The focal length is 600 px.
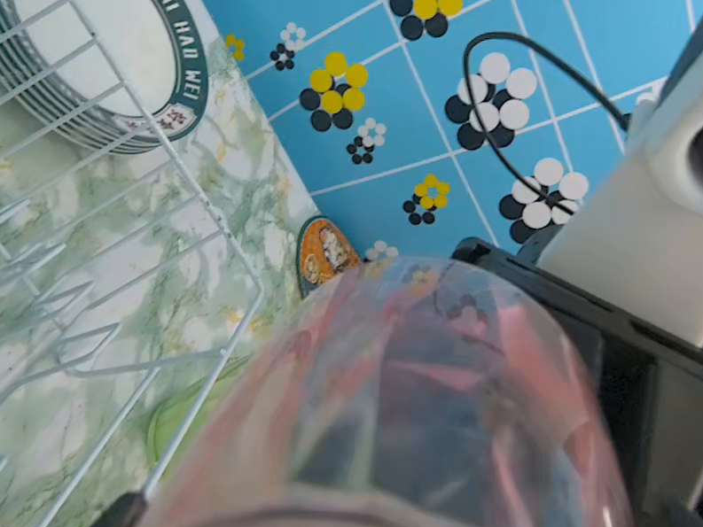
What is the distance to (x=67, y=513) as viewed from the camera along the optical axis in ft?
1.251

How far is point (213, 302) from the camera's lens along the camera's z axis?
0.542 m

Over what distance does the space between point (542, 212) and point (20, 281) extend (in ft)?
1.899

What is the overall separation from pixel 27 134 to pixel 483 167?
506mm

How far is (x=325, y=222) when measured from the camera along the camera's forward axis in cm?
76.3

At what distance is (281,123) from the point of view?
76.7 centimetres

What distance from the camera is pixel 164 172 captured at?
0.532m

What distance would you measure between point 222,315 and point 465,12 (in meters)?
0.408

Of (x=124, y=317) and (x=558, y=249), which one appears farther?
(x=124, y=317)

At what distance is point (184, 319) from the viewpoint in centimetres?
50.6

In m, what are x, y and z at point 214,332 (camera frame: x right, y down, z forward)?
(-0.113, 0.050, 0.531)

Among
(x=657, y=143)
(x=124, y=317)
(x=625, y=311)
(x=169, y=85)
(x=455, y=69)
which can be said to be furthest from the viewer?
(x=455, y=69)

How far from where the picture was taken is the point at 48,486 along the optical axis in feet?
1.228

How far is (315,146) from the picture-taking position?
774 mm

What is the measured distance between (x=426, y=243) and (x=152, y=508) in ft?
2.406

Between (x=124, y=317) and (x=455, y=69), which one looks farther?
(x=455, y=69)

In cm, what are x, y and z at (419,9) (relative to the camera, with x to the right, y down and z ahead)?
(8.2, -27.9, 66.1)

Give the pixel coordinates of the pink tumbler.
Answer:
(379, 517)
